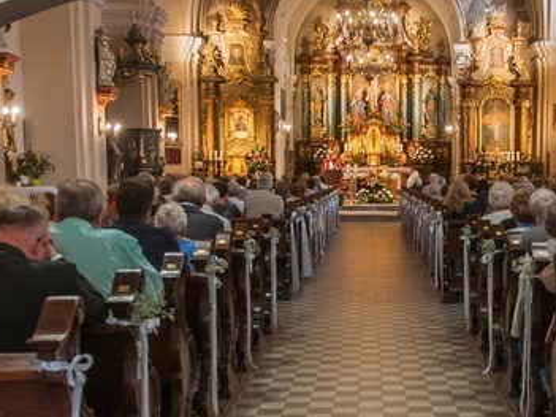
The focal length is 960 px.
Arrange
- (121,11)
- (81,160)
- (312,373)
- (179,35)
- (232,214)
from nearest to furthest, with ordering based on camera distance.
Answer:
(312,373) → (232,214) → (81,160) → (121,11) → (179,35)

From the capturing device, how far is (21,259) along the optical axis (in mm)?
3658

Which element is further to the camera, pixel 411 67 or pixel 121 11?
pixel 411 67

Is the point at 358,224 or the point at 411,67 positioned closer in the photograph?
the point at 358,224

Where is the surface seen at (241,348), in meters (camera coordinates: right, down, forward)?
(-0.29, 1.11, 7.67)

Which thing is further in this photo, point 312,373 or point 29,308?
point 312,373

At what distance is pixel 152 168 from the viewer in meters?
17.6

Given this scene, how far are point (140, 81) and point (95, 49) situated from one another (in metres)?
4.13

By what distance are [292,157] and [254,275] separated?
874 inches

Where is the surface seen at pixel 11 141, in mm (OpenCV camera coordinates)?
(-3448, -850, 13192)

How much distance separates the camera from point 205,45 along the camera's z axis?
2576 centimetres

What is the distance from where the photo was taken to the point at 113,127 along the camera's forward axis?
1799 cm

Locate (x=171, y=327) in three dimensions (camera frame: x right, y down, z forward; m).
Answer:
(-0.54, 0.61, 4.98)

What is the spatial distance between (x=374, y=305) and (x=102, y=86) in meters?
6.54

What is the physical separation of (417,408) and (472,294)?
3.53 metres

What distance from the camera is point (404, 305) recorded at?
10.7 m

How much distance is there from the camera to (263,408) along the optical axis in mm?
6492

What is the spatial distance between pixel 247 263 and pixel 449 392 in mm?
1884

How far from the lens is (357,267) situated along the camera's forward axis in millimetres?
14543

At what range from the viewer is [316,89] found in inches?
1233

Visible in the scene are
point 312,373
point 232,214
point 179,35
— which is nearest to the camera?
point 312,373

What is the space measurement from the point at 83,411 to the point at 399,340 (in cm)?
552

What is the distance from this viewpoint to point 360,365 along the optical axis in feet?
25.2
